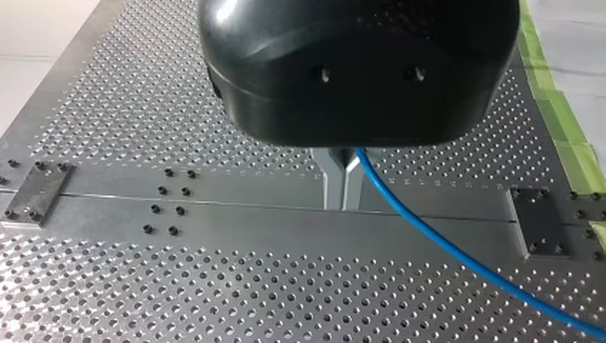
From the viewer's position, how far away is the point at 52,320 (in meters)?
0.45

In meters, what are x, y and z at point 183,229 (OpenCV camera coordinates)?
(-0.149, 0.053, 0.522)

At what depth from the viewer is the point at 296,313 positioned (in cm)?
45.7

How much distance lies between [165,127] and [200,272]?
251mm

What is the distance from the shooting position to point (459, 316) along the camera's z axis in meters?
0.46

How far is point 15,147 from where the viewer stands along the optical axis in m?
0.60

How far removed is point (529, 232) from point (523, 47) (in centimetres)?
40.9

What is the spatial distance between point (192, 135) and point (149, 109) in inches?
3.59

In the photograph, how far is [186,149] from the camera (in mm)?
608

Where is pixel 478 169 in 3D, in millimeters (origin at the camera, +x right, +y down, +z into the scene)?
(231, -21, 590)

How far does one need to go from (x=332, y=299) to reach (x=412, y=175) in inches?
8.34

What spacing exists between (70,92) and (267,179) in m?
0.36

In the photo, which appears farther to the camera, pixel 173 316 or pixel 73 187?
pixel 73 187

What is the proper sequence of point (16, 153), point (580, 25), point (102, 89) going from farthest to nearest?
1. point (580, 25)
2. point (102, 89)
3. point (16, 153)

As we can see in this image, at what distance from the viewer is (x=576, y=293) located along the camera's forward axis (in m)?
0.48

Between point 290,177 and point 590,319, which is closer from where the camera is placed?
point 590,319

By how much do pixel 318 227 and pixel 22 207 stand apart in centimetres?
36.3

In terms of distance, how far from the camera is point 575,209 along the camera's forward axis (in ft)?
1.80

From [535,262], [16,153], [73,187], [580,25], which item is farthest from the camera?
[580,25]

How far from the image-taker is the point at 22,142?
0.61m

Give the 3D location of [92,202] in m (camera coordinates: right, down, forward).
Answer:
(-0.271, 0.021, 0.547)

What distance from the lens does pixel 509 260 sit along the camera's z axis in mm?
501

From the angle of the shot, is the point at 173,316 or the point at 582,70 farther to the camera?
the point at 582,70
